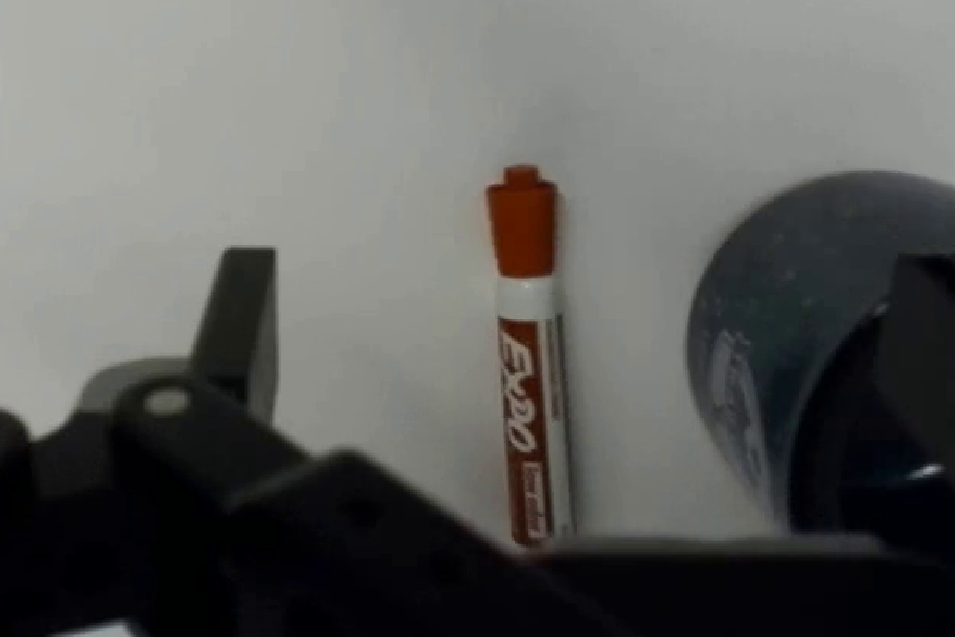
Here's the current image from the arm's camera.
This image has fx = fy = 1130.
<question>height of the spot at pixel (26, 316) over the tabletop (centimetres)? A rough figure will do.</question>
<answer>It's 0 centimetres up.</answer>
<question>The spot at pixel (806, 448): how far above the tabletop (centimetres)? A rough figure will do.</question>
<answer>It's 9 centimetres up.</answer>
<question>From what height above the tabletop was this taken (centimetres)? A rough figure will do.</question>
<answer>It's 30 centimetres up.</answer>
